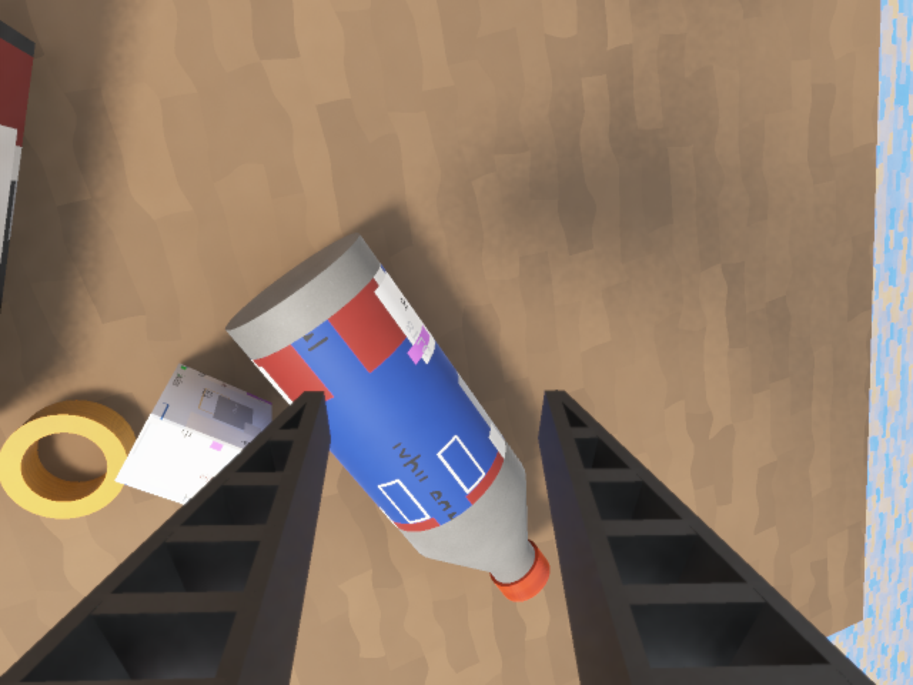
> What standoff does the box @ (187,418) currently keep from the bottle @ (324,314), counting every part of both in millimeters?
13
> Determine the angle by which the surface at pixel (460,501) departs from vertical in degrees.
89
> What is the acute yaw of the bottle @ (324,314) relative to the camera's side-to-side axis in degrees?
56
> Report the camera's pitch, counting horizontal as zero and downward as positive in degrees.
68
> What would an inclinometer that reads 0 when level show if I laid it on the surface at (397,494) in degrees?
37
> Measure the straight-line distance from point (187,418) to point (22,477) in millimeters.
90
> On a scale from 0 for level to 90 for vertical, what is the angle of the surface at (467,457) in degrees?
24
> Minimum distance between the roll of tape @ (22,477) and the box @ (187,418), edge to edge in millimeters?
10
